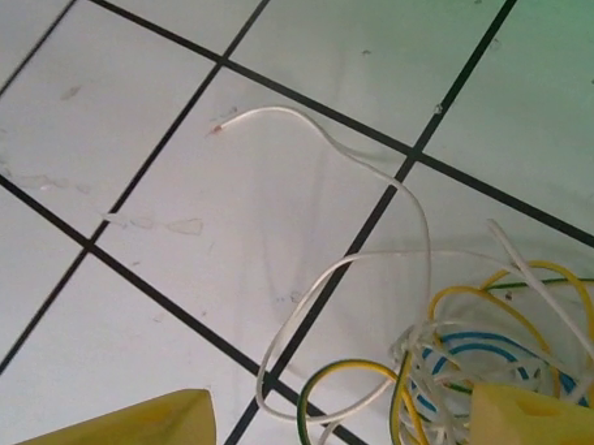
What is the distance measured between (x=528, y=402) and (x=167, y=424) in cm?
5.6

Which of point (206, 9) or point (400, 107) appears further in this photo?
point (206, 9)

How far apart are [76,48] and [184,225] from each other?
119mm

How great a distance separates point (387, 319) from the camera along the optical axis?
180 mm

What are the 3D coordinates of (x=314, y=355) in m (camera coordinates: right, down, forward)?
(0.006, 0.048, 0.183)

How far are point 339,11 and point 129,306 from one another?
154 millimetres

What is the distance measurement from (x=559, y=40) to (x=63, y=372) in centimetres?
23.5

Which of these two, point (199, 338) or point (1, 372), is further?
point (1, 372)

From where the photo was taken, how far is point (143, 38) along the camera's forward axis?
0.827 feet

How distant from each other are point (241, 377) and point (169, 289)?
0.047m

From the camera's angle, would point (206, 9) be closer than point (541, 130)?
No

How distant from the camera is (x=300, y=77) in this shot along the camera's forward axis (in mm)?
221

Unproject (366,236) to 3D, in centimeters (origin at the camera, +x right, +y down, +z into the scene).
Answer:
(2.6, 0.5, 19.2)

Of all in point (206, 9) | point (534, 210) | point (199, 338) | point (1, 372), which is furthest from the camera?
point (206, 9)

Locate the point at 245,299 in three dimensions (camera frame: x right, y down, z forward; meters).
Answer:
(-0.019, 0.029, 0.197)

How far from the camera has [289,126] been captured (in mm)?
215

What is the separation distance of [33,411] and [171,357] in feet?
0.201

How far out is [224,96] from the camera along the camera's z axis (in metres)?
0.228

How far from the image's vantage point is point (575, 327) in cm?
16.2

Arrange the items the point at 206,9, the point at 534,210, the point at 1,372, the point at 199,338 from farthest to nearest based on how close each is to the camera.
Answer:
the point at 206,9
the point at 1,372
the point at 199,338
the point at 534,210

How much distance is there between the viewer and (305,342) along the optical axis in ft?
0.609

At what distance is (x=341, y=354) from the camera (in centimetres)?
18.1

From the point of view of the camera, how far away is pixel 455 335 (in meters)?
0.171
